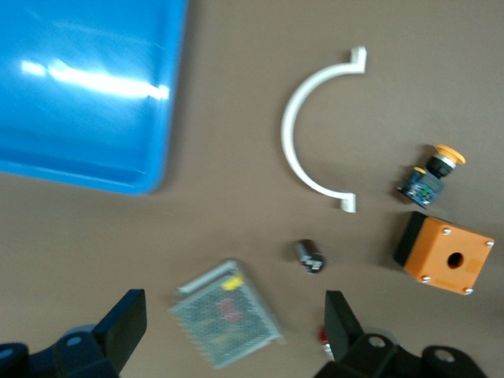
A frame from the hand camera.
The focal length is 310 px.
(1) Given that the blue tray seen at (90, 66) won't move, must the capacitor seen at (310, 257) go left or right to reach it?
Solution: left
(2) In the camera image, is the capacitor up or down from the blue tray seen at (90, 66)?
Solution: down
